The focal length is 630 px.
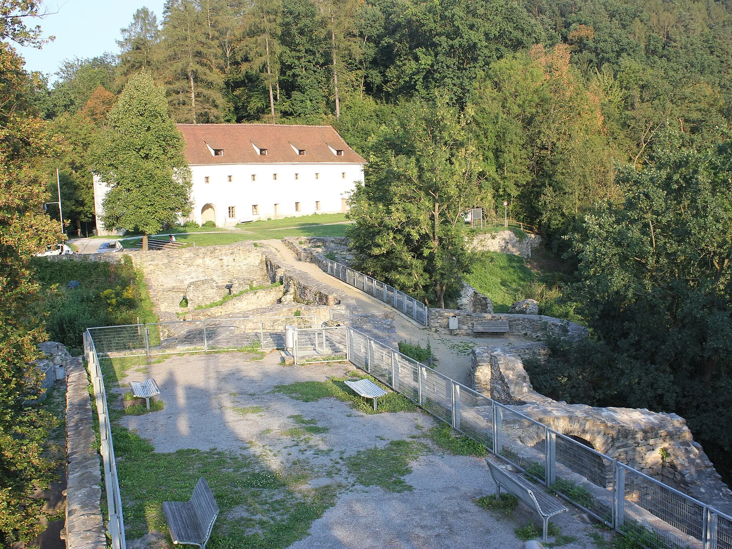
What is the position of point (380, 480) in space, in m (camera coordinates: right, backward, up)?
(0.22, -9.51, -3.11)

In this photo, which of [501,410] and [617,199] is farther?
[617,199]

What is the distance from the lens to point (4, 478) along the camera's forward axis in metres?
10.4

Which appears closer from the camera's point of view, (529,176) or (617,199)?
(617,199)

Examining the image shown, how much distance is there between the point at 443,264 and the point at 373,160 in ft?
26.0

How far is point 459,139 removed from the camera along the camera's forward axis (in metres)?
28.2

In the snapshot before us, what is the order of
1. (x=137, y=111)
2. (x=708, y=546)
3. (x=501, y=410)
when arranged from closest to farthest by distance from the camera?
(x=708, y=546), (x=501, y=410), (x=137, y=111)

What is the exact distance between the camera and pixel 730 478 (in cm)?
1571

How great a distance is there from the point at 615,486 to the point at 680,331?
423 inches

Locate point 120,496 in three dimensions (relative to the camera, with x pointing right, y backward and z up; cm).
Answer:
(-341, -879, -308)

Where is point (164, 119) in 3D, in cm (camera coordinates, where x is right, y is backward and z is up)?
(-1147, -3598, 883)

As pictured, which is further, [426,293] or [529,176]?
[529,176]

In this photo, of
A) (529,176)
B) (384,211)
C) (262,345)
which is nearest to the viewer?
(262,345)

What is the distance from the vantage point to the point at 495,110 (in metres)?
50.4

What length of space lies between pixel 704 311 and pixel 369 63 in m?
60.7

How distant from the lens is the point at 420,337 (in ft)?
71.7

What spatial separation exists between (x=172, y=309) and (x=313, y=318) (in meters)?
13.6

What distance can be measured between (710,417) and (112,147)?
102 feet

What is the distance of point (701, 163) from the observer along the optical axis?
61.2 ft

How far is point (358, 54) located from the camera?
65.5 metres

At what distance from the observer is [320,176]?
52.6 m

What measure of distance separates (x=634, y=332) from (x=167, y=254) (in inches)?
952

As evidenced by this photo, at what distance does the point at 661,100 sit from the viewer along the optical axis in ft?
176
